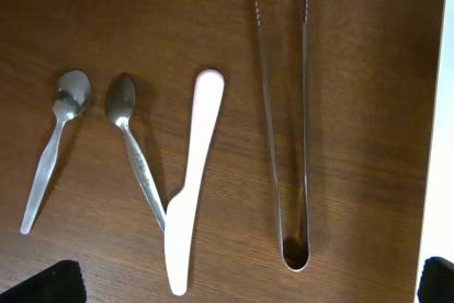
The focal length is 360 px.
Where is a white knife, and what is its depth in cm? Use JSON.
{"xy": [181, 208], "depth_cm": 27.7}
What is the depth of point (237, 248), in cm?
27.5
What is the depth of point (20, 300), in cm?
7.1
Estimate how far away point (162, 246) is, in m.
0.279
